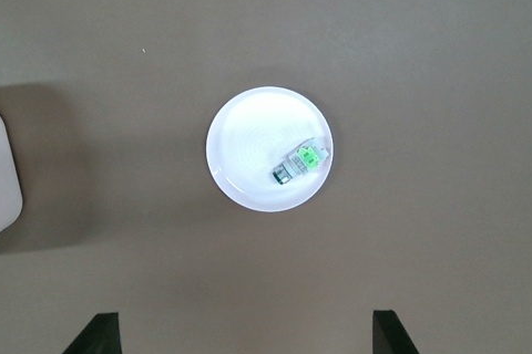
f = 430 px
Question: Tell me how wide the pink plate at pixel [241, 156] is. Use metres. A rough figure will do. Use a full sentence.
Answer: The width of the pink plate at pixel [241, 156] is 0.19m.

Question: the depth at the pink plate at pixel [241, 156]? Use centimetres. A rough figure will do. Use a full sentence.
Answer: The camera is separated from the pink plate at pixel [241, 156] by 64cm.

